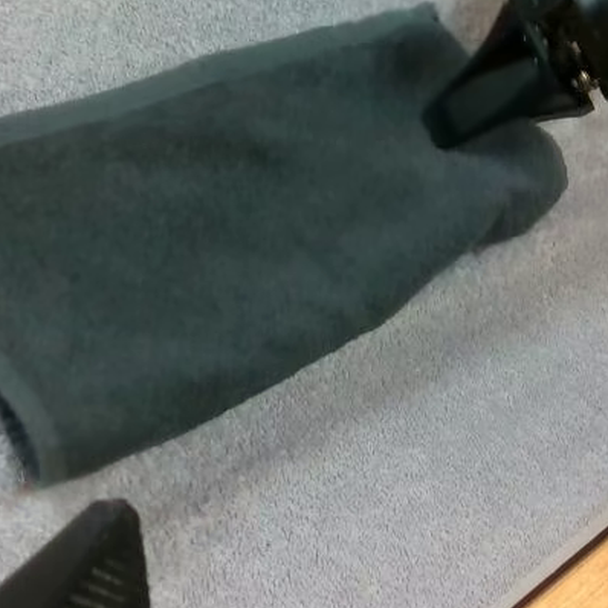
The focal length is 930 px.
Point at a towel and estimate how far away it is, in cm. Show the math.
Location: (210, 248)
Endpoints: (159, 74), (304, 365)
Size in the image = sqrt((304 - 159)^2 + (365 - 74)^2) = 325 px
Actual size: about 14.0 cm
Distance from the camera = focal length * actual size / size in the image = 930 * 14.0 / 325 = 40.1 cm
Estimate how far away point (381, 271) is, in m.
0.423
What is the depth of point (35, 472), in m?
0.331
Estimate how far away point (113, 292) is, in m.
0.362
